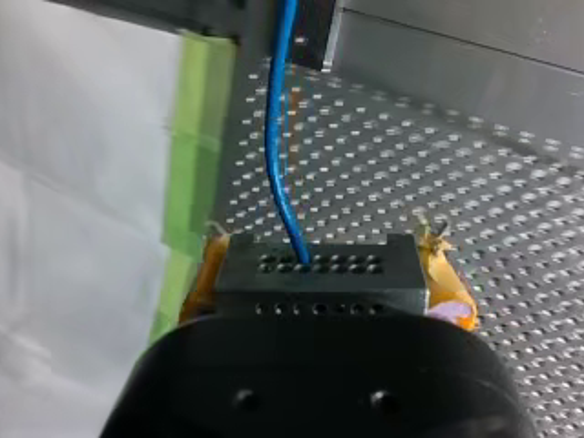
1. Given the white sheet at x=46, y=183 and the counter at x=526, y=203, return the one closer to the camera.
the counter
2. Which one's nearer, point x=168, y=212 or point x=508, y=101?
point x=508, y=101
3. For this image, is point x=15, y=210 less than 200 centimeters away from the camera?
yes
